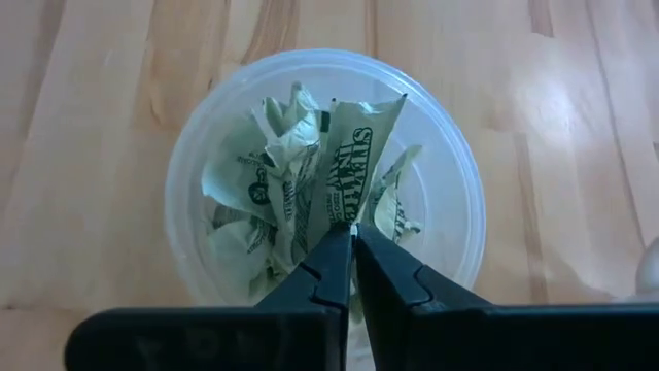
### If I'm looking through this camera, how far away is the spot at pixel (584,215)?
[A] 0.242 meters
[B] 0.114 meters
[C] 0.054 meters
[A] 0.242 meters

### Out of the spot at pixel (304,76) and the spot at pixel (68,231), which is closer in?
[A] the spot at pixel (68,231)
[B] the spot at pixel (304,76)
[B] the spot at pixel (304,76)

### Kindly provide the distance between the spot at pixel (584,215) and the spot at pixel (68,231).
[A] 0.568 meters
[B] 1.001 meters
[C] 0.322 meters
[C] 0.322 meters

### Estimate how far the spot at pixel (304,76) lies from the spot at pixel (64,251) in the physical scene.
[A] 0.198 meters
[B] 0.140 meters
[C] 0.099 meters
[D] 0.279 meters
[B] 0.140 meters

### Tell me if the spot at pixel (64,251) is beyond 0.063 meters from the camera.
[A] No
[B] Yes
[B] Yes

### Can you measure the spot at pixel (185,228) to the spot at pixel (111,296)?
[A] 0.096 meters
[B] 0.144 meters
[A] 0.096 meters

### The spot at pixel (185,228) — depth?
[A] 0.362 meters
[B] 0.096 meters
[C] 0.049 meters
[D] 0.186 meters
[B] 0.096 meters

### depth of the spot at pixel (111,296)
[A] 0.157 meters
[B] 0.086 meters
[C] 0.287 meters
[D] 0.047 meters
[A] 0.157 meters

